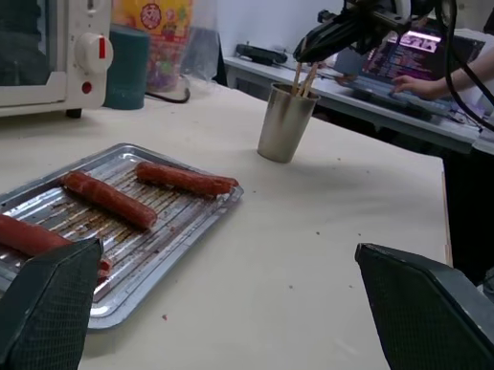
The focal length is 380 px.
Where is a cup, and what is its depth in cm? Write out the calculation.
Pixel: (290, 112)
Endpoints: (272, 159), (293, 97)
Apparent size = √((293 − 272)² + (159 − 97)²) = 65 px
Physical size ≈ 7.9 cm
Distance from the camera = focal length × physical size / apparent size = 380 × 7.9 / 65 = 46.2 cm
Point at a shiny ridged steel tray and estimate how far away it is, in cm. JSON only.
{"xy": [143, 255], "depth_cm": 24.6}
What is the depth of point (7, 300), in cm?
6.7
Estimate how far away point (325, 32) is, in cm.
39.9
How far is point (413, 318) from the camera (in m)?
0.08
